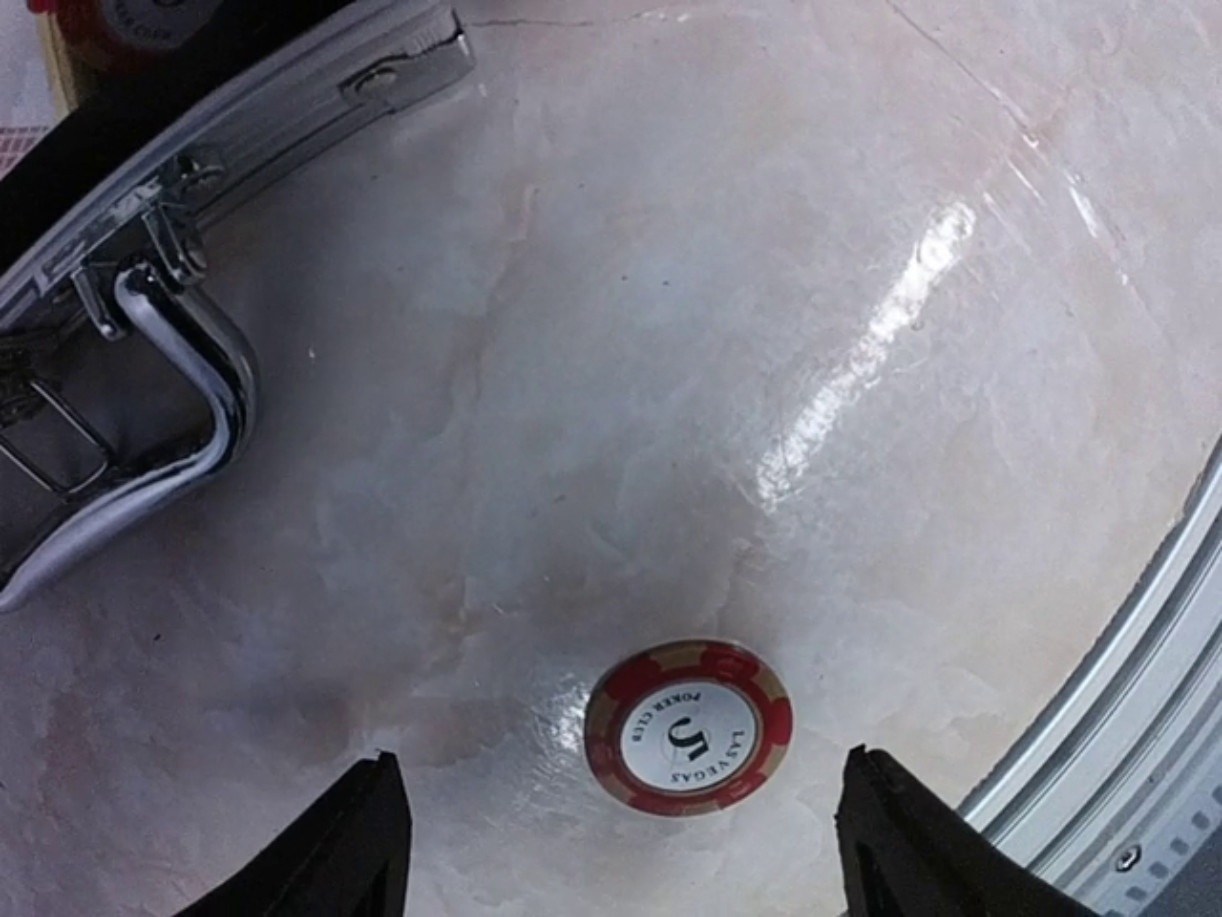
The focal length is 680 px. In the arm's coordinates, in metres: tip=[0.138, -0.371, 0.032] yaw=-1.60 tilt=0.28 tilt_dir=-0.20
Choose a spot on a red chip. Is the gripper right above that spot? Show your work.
Red chip: at (690, 721)
Where the gripper would land: (613, 711)
Error right in the picture ≈ 0.014 m
Error up in the picture ≈ -0.004 m
Picture right, in the arm's axes = (cos(yaw), sin(yaw)) = (cos(-1.60), sin(-1.60)) = (-0.029, -1.000)
Picture up, in the arm's axes = (-sin(yaw), cos(yaw)) = (1.000, -0.029)
Move = error right × picture right + error up × picture up = 0.014 × (-0.029, -1.000) + (-0.004) × (1.000, -0.029) = (-0.004, -0.014) m
New position = tip + move = (0.138, -0.371) + (-0.004, -0.014) = (0.134, -0.385) m
Distance to move = √((-0.004)² + (-0.014)²) = 0.015 m
Lined up (within 0.02 m)? 0.015 < 0.02, so yes
